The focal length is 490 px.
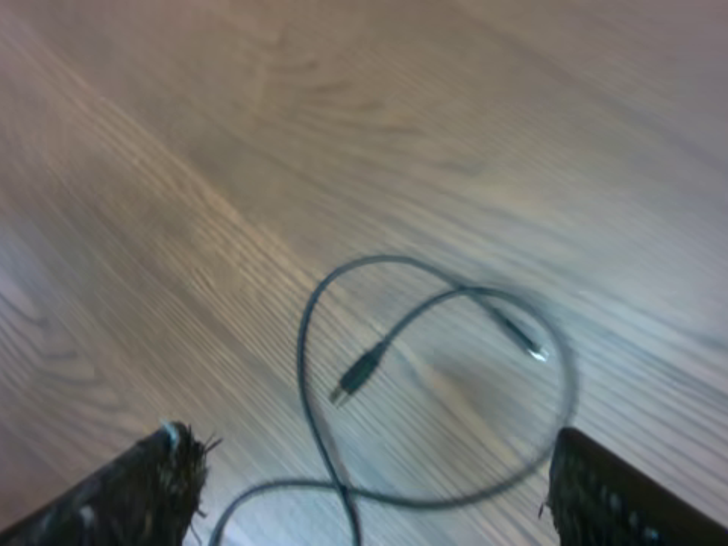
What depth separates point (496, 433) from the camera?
300 millimetres

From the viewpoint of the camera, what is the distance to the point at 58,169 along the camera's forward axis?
0.408 meters

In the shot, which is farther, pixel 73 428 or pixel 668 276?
pixel 73 428

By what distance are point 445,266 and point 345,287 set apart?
69 millimetres

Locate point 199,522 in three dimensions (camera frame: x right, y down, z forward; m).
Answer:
(-0.111, 0.169, 0.336)

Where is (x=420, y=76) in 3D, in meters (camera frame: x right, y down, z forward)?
(0.041, -0.139, 0.345)

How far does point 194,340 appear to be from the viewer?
357 millimetres

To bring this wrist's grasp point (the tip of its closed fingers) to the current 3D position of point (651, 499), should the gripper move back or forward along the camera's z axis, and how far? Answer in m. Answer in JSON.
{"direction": "back", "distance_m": 0.031}

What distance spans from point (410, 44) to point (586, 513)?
340 mm

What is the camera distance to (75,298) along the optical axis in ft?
1.266

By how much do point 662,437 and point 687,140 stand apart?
18.2cm

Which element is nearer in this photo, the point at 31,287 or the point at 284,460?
the point at 284,460

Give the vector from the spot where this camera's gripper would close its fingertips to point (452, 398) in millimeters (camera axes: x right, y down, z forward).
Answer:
(53, 45, 214)

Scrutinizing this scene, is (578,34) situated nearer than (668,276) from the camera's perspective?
No

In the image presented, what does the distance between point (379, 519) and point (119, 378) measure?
21.3 cm

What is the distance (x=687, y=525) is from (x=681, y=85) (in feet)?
1.083

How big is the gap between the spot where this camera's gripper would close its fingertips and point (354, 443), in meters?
0.237

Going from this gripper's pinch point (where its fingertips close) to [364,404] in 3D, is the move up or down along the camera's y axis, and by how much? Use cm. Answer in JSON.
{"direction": "down", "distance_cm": 5.1}

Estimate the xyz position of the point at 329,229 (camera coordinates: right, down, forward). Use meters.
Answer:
(-0.023, -0.030, 0.344)

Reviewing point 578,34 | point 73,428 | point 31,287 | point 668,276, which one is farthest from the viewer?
point 31,287

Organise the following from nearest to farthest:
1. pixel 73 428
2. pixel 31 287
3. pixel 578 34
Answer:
pixel 578 34, pixel 73 428, pixel 31 287

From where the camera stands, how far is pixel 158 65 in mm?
400

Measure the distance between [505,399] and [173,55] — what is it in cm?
36.2

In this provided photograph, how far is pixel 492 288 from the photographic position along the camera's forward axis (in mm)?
313

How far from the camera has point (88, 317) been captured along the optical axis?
0.380 meters

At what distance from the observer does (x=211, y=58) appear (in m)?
0.389

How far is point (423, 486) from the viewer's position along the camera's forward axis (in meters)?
0.306
